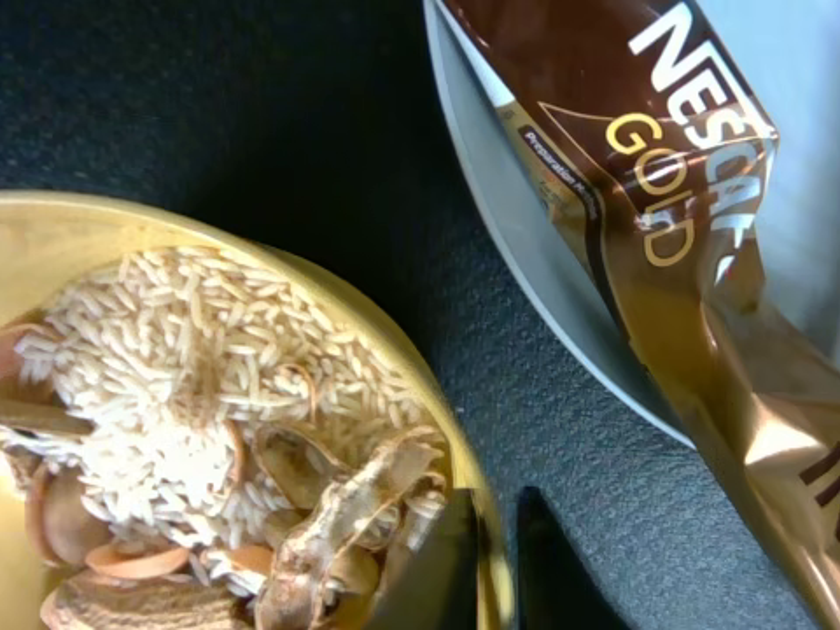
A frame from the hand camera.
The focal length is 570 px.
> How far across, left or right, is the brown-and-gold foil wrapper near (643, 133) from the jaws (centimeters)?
The arm's lateral step to align the jaws with the brown-and-gold foil wrapper near (643, 133) is 2.3 centimeters right.
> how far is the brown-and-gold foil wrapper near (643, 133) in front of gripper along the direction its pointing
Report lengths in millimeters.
Along the tool axis, the brown-and-gold foil wrapper near (643, 133) sits beyond the tool tip by 21 millimeters.
